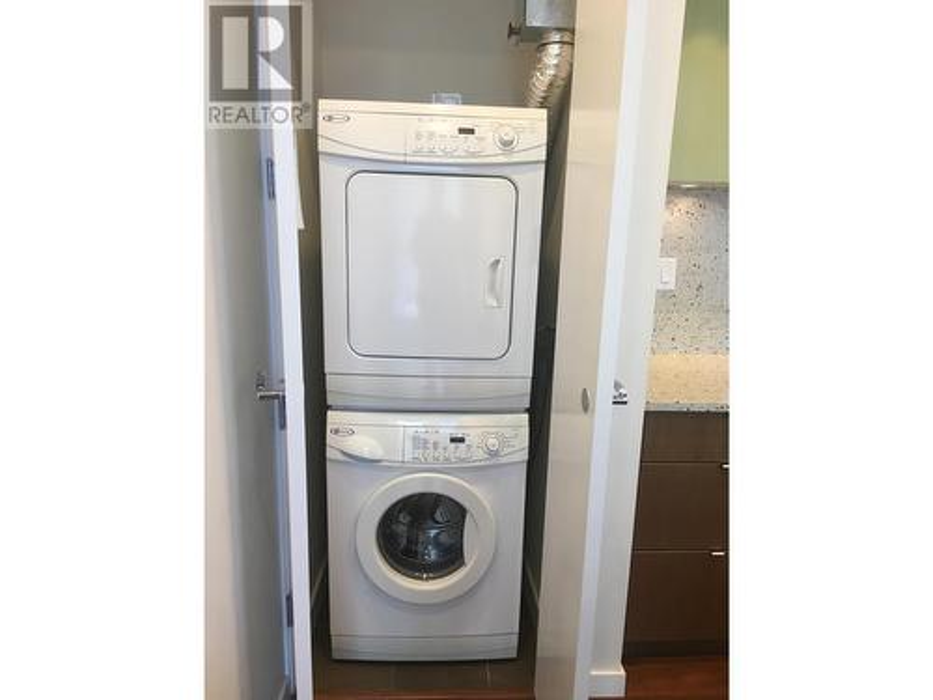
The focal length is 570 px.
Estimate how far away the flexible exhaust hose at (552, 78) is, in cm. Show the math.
Edges: (563, 30), (541, 108)
Actual size: about 26.5 cm
Size in pixels = sqrt((563 - 541)^2 + (108 - 30)^2) = 81 px
Depth = focal length * actual size / size in pixels = 570 * 26.5 / 81 = 186.5 cm
